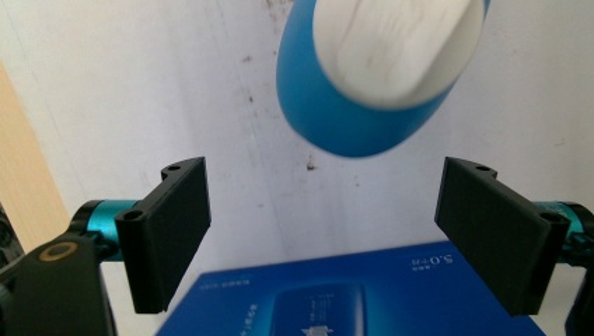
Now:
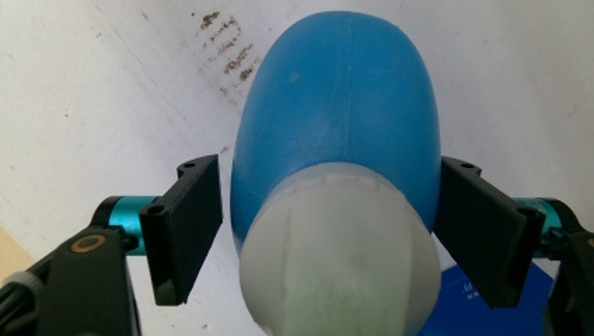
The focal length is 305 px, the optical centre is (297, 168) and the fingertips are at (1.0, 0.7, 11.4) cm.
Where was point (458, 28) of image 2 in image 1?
[497, 31]
